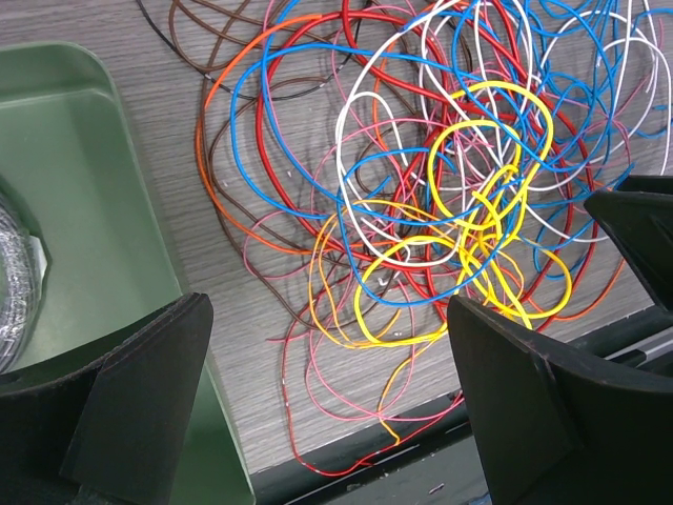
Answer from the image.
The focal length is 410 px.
Input: Report the depth value at the surface at x=461, y=125.
Output: 8.9 in
Input: Tell me by how much the surface at x=634, y=297 is farther from the camera than the surface at x=283, y=377.
Output: 4.0 in
Input: From the camera, how far is the surface at x=230, y=162?
Output: 8.4 in
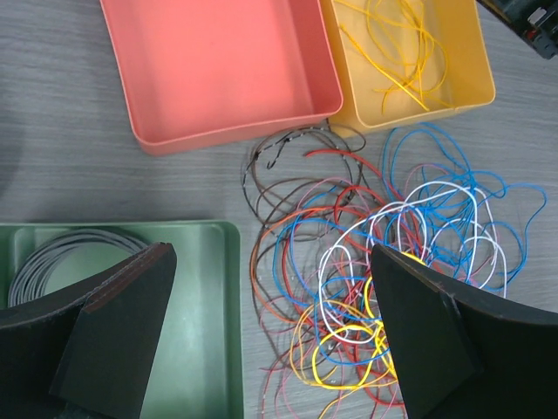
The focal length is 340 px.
Input: Report the depth value at the surface at x=275, y=123.
Output: 11.6 in
Input: Tell me by how much the surface at x=197, y=343 is farther from the camera than the surface at x=462, y=371.
Output: 9.6 in
Input: From the camera, how far is the surface at x=258, y=118?
Output: 13.5 in
